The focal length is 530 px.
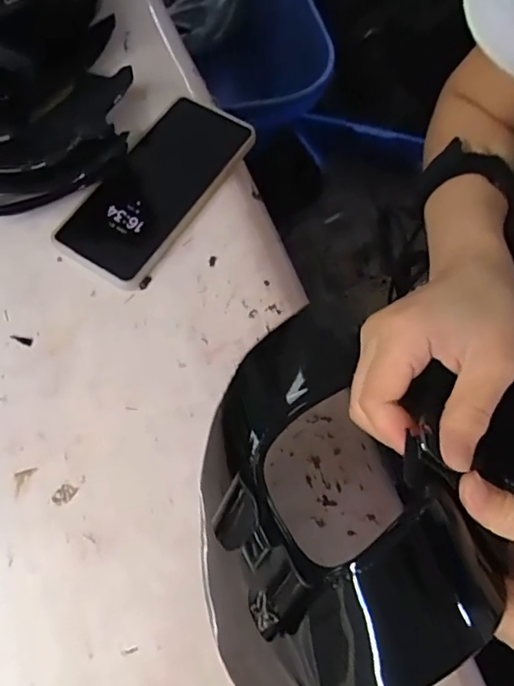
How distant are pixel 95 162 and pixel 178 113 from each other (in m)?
0.10

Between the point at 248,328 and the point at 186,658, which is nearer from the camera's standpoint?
the point at 186,658

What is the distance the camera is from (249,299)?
371 millimetres

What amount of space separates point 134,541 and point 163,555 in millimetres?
20

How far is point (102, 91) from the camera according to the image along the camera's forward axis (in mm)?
409

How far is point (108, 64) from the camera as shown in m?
0.46

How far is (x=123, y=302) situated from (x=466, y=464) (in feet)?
0.82

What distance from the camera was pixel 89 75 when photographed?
0.44 m

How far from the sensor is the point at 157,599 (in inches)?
11.86

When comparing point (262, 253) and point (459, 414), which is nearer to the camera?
point (459, 414)

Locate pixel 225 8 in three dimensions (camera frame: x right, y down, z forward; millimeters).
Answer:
(-52, -542, 860)

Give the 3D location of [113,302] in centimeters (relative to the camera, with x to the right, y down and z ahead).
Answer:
(-10.2, -2.8, 37.5)

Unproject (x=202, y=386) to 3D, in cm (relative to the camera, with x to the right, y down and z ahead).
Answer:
(-3.6, 2.9, 35.0)

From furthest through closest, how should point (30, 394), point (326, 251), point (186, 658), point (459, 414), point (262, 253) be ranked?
point (326, 251) > point (262, 253) > point (30, 394) > point (186, 658) > point (459, 414)

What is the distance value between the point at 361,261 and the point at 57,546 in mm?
943

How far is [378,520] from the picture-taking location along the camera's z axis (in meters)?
0.32

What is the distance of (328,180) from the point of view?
1.05 metres

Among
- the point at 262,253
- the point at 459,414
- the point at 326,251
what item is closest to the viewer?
the point at 459,414

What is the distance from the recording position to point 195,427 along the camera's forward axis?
0.34 m

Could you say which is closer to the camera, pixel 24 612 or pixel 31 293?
pixel 24 612

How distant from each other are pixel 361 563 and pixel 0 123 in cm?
42.5

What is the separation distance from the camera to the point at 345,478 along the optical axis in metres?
0.32

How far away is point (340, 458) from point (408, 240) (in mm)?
322
